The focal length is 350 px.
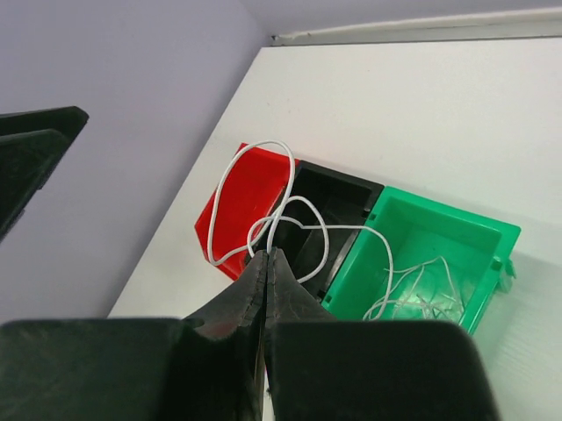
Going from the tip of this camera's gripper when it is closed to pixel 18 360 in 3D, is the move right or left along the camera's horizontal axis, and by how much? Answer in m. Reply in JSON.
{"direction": "left", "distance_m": 0.019}

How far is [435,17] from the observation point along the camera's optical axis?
0.50 m

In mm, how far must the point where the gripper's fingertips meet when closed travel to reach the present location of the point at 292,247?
291

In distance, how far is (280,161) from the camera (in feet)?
1.52

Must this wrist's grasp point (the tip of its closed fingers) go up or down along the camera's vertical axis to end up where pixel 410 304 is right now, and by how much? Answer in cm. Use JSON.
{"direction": "down", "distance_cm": 7.4}

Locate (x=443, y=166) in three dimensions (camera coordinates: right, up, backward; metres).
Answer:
(0.186, 0.054, -0.398)

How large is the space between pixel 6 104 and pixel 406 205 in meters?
0.56

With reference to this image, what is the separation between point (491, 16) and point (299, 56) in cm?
31.7

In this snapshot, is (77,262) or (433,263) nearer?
(433,263)

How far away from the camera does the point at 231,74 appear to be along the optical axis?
70.6 cm

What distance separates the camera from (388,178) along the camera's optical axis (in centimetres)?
43.5

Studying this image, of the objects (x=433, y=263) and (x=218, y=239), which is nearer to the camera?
(x=433, y=263)

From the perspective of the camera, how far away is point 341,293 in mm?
324

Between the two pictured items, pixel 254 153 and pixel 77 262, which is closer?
pixel 254 153

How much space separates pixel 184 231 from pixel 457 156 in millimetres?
465

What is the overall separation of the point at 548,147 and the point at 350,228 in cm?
21.8

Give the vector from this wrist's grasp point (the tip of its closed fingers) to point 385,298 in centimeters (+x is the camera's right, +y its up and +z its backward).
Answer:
(11.1, -6.9, -20.7)

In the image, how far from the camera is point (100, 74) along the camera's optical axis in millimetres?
555

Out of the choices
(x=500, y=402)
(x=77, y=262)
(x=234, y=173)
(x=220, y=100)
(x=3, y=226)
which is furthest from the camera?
(x=220, y=100)

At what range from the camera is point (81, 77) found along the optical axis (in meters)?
0.54

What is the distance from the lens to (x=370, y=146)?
47.1cm

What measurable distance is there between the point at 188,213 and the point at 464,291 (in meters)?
0.49

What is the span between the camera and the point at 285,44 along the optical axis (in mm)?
719

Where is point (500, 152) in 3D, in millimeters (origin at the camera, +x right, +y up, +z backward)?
(232, 65, -367)

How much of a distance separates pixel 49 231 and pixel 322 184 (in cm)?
47.8

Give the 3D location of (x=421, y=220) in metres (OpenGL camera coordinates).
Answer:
(0.136, -0.008, -0.341)

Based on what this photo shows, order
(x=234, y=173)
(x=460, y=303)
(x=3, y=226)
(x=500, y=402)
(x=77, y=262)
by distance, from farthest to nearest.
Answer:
(x=77, y=262) → (x=234, y=173) → (x=460, y=303) → (x=500, y=402) → (x=3, y=226)
